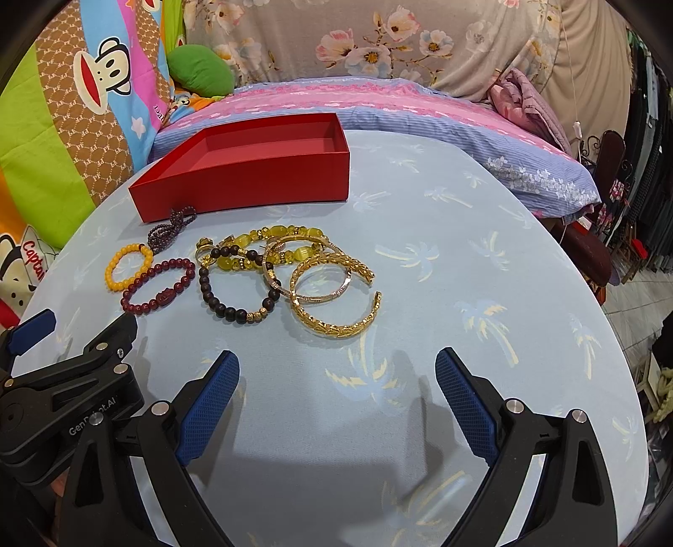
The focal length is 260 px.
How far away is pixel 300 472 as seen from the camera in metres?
0.096

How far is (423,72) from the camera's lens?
35.39 inches

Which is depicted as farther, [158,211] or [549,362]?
[158,211]

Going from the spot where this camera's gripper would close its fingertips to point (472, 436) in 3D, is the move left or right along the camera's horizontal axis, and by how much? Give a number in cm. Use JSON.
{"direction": "right", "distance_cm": 4.6}

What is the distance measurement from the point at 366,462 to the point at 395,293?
10.5 cm

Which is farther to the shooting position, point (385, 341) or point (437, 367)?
point (385, 341)

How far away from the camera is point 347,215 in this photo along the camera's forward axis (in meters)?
0.229

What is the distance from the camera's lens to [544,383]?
0.117m

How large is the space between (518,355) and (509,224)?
15.9cm

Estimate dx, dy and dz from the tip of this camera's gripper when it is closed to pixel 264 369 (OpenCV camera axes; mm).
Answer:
(-41, 10, 4)

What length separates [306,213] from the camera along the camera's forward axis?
0.231m

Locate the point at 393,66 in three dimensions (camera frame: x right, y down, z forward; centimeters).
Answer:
(26.5, -102.6, 89.7)

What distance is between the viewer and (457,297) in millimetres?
165

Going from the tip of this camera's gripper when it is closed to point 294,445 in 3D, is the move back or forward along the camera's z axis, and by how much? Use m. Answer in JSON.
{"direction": "back", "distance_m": 0.024}

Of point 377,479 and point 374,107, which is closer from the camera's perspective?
point 377,479

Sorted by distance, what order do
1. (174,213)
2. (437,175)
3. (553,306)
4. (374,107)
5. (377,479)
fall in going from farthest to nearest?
1. (374,107)
2. (437,175)
3. (174,213)
4. (553,306)
5. (377,479)

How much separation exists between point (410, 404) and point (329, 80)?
1270mm

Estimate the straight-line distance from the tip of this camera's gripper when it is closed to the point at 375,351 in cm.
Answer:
2.3

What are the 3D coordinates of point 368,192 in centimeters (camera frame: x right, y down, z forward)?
(3.2, -9.4, 25.9)

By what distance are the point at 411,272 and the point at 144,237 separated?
265mm

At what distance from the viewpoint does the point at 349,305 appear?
6.41 inches

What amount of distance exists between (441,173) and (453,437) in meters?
0.310

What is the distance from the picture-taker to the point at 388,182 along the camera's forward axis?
278mm

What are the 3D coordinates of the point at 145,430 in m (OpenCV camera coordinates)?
(-0.058, 0.044, 0.053)

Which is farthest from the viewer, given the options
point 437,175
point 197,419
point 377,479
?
point 437,175

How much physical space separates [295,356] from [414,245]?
0.418ft

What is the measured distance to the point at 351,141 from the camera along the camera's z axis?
384 mm
